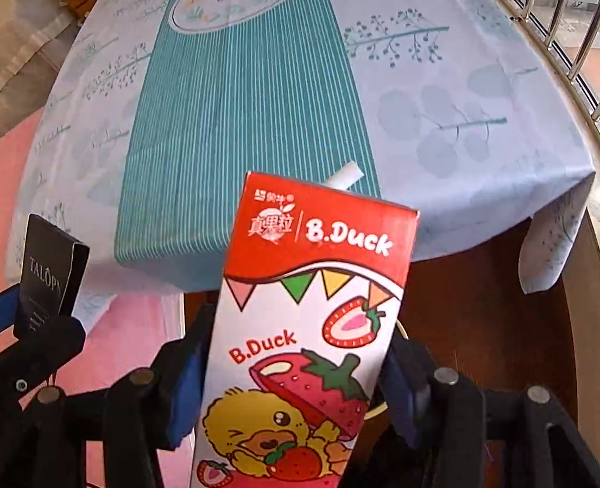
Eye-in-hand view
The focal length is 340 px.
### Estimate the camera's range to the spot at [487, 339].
74.1 centimetres

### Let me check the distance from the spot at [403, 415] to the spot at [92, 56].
58.9 centimetres

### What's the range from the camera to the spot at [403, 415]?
7.5 centimetres

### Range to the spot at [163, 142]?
28.6 centimetres

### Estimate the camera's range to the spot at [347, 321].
9.0 centimetres

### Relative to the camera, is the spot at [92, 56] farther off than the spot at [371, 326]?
yes

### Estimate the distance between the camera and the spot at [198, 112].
28.5 centimetres

